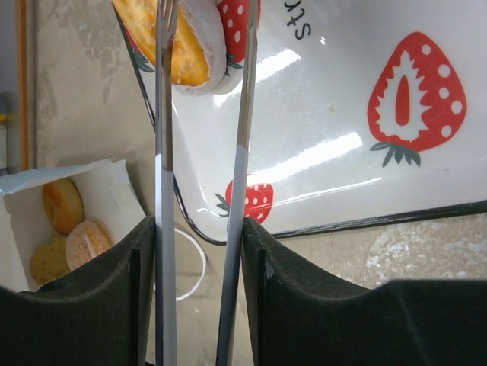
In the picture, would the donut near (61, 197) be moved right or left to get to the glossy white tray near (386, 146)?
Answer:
right
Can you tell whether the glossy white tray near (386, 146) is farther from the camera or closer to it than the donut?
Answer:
closer
